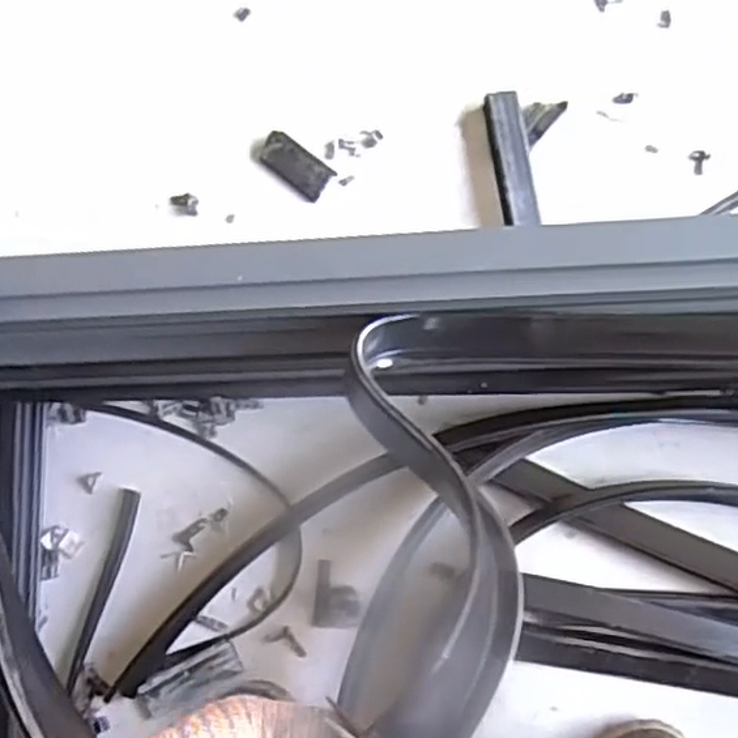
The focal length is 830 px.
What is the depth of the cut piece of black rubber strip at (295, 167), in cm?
71.1
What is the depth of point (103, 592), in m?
0.69
